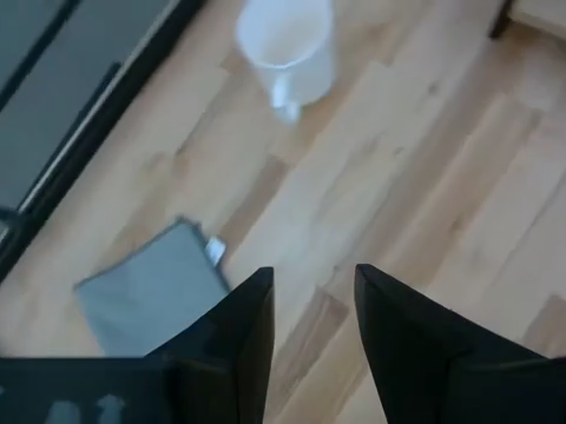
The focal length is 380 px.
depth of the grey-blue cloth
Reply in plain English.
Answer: Around 15.8 inches.
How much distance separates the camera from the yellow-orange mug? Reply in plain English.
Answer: I can't see the yellow-orange mug here.
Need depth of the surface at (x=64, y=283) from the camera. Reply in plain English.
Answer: 17.2 inches.
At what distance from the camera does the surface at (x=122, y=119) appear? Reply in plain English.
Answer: 18.5 inches.
